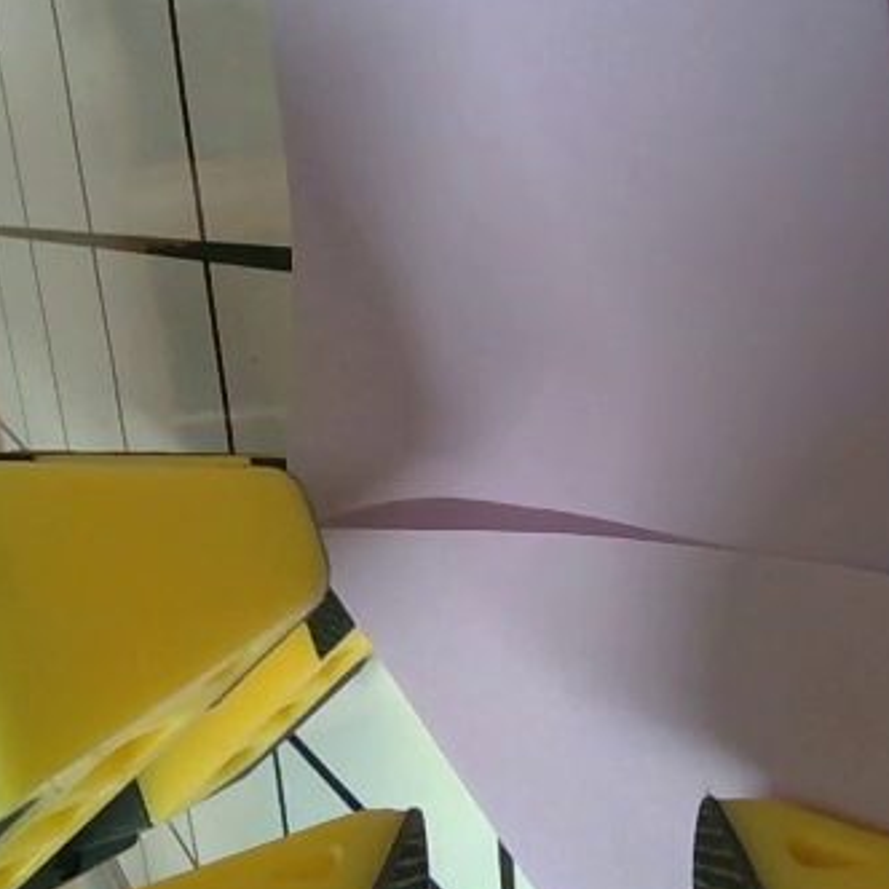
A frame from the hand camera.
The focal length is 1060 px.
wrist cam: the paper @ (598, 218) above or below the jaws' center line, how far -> Up: 4.9cm.
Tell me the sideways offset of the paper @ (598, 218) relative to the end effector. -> Right: 0.3cm.
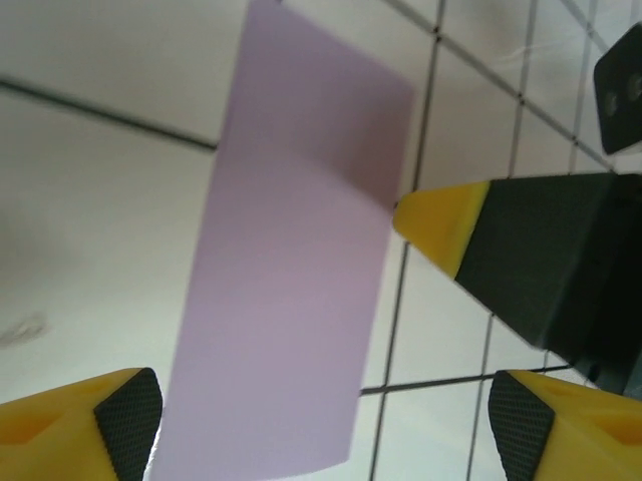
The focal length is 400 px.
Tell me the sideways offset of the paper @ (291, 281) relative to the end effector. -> Left: 1.4cm.
